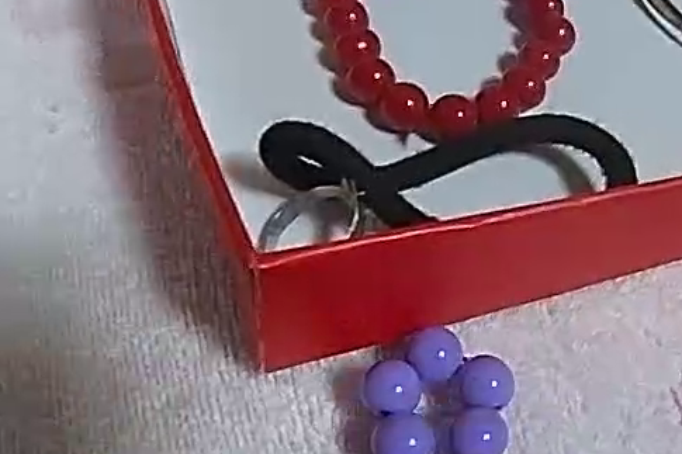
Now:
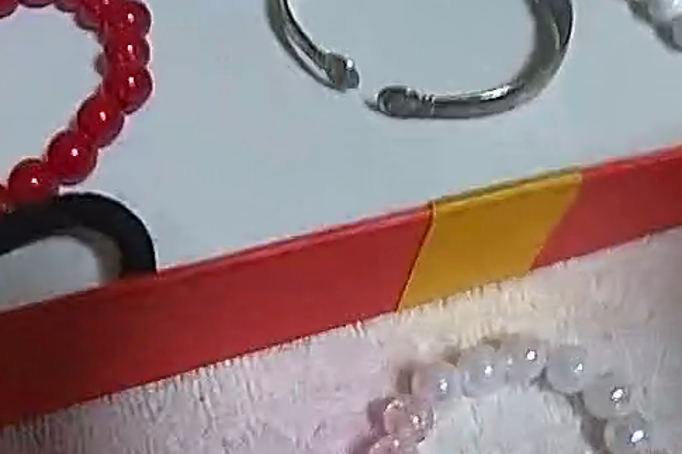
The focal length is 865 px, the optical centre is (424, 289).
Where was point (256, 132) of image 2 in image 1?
[652, 83]
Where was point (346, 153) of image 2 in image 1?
out of view
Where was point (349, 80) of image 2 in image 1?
out of view
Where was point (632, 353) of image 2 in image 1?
out of view
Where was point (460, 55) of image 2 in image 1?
out of view
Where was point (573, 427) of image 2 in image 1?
out of view
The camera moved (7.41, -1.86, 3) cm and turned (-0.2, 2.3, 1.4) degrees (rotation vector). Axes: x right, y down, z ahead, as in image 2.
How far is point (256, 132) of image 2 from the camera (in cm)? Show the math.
Match in image 1: (652, 83)
Lens distortion: too large to triangulate
Depth by eye ≈ 15.8 cm
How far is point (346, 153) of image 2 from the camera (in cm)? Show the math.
Match in image 1: out of view, so can't triangulate
Depth by eye ≈ 15.8 cm
